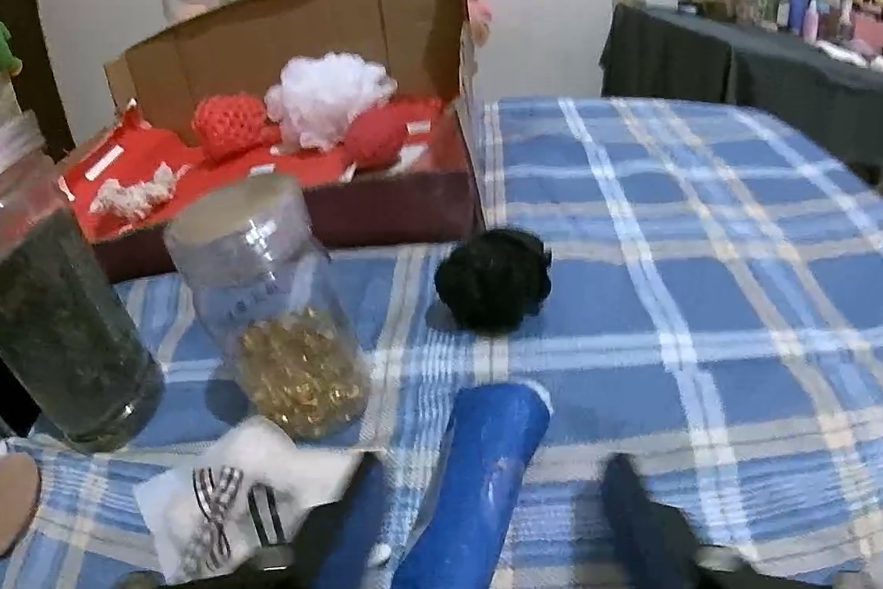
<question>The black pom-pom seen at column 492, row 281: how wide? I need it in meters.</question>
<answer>approximately 0.043 m</answer>
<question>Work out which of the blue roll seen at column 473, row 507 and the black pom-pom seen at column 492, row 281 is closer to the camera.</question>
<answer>the blue roll</answer>
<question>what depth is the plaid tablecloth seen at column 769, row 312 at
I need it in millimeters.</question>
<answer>approximately 175 mm</answer>
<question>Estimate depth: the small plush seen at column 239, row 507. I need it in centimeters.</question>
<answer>approximately 11.1 cm</answer>
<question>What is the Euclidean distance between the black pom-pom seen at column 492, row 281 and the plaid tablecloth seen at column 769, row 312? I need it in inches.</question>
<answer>approximately 4.5 in</answer>
